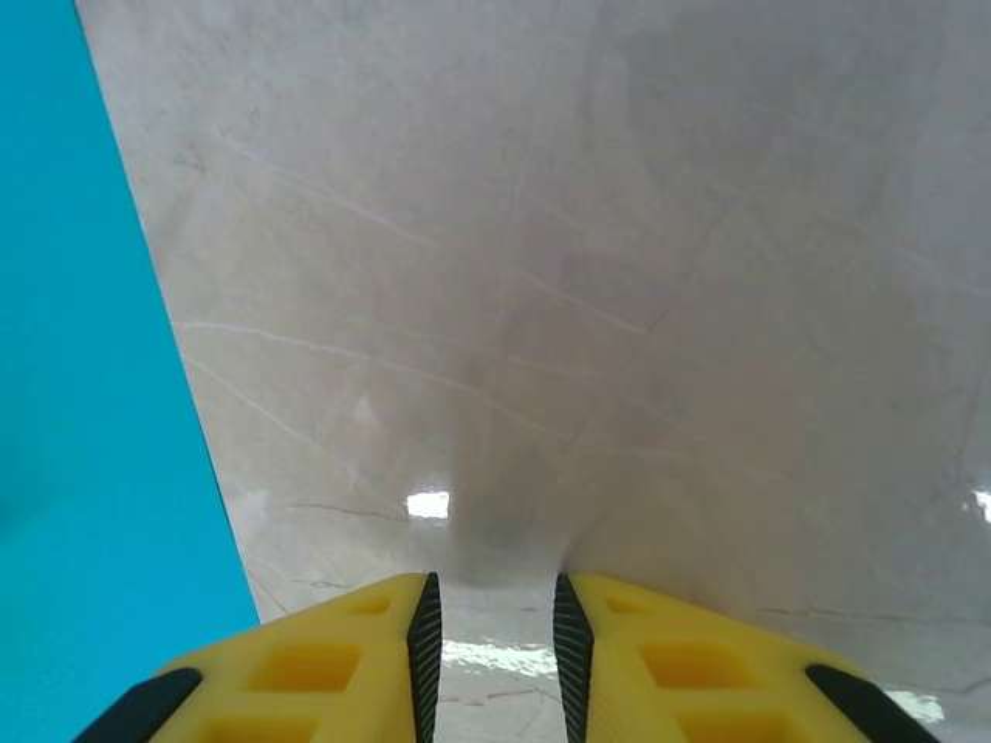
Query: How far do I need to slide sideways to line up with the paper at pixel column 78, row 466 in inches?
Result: About 3.2in left, I think.
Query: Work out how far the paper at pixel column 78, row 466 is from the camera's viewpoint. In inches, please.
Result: 4.6in, roughly.
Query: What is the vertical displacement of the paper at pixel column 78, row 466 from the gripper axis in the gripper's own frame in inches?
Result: Just 0.2in up.
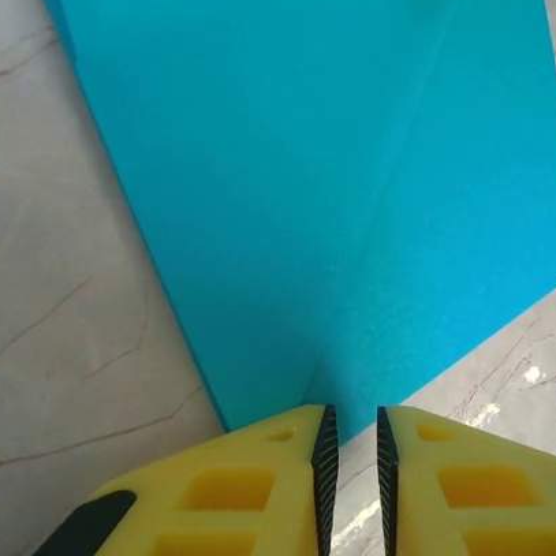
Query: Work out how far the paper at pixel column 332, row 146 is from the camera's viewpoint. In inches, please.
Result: 3.5in, roughly.
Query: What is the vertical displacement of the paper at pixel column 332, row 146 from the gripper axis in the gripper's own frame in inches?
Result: Just 1.8in up.
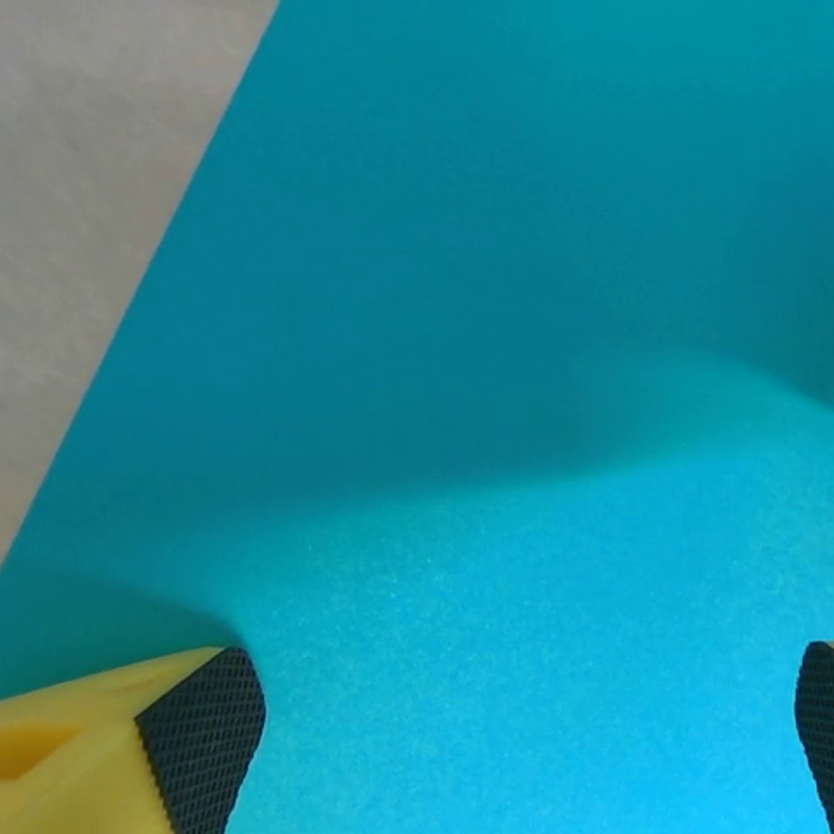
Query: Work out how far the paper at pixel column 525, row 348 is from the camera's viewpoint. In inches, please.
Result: 3.8in, roughly.
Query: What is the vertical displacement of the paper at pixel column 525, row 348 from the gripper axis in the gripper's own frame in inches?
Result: Just 1.5in up.
